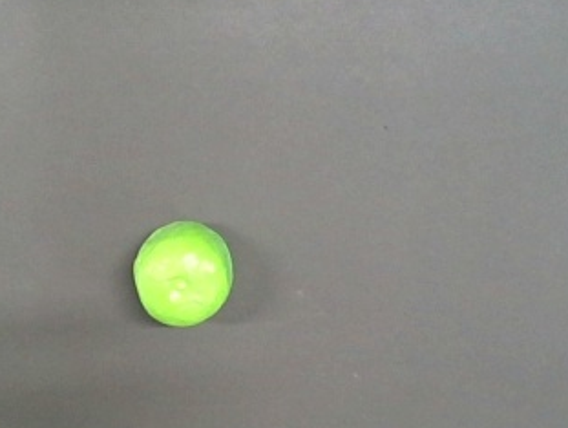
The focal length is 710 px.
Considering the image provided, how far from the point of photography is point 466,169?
582 mm

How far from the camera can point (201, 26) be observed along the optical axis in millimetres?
542

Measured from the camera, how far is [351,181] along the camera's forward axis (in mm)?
573

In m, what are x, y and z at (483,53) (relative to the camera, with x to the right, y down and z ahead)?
(0.150, -0.120, 0.570)

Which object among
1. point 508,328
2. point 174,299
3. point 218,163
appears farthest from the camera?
point 508,328

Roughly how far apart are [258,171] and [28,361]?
24.8 cm

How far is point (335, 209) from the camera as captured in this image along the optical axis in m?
0.57

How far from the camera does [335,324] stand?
23.22 inches

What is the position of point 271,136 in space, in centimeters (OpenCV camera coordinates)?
(-1.1, -5.9, 56.0)

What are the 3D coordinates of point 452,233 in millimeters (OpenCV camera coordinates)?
(134, 17, 589)

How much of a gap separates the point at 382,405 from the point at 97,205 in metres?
0.29

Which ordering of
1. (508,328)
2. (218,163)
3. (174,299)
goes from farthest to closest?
(508,328) > (218,163) > (174,299)

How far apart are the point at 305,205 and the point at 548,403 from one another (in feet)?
0.90

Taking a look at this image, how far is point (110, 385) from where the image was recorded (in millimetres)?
576

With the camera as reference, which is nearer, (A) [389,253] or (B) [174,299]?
(B) [174,299]

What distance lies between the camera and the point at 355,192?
22.63 inches

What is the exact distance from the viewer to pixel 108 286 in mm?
563

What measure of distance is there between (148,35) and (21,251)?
0.20 meters

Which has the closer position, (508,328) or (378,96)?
(378,96)

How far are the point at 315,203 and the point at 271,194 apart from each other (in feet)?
0.12

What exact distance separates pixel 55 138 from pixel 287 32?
19.5 centimetres

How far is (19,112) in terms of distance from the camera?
21.07 inches
